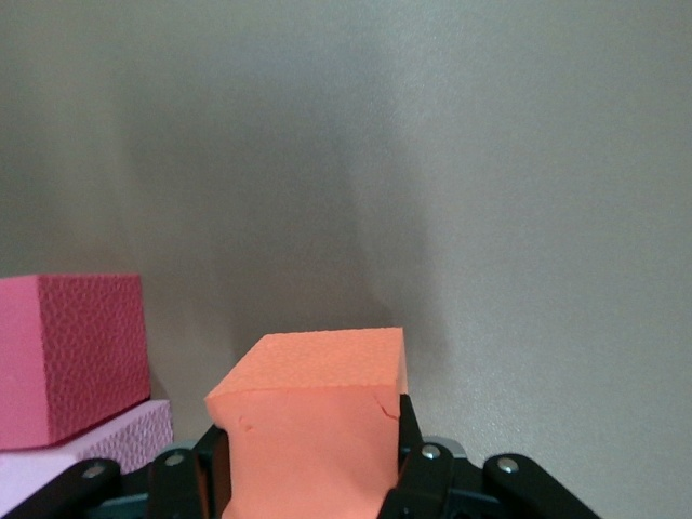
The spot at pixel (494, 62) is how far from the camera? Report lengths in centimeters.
Somewhere near 19.0 cm.

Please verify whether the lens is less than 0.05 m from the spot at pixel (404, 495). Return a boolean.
False

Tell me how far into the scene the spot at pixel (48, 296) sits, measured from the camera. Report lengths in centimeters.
Looks like 14.8 cm.

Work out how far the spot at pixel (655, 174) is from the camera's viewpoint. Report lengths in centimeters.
Estimated at 18.2 cm.

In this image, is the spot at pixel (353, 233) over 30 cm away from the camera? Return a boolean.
False

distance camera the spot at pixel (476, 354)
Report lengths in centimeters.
The spot at pixel (476, 354) sits about 18.7 cm away.

